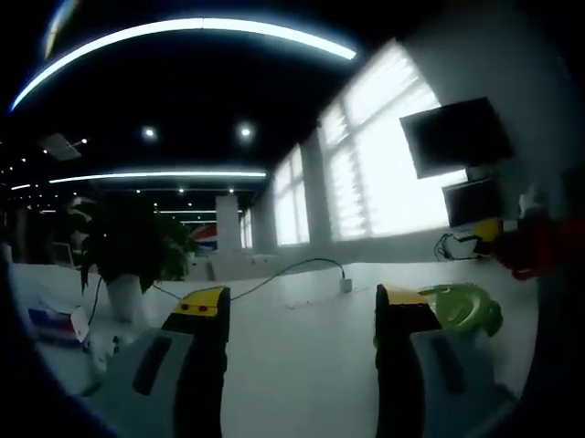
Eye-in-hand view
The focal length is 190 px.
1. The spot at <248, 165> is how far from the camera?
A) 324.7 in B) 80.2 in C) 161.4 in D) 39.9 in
C
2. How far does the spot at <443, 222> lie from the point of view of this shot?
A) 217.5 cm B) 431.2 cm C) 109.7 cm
C
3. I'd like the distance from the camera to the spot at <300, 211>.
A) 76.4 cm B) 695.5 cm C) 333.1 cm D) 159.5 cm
C
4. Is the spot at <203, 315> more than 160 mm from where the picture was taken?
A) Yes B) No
B
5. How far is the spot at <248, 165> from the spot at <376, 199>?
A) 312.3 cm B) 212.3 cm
A
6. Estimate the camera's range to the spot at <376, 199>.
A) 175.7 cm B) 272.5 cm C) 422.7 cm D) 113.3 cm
A
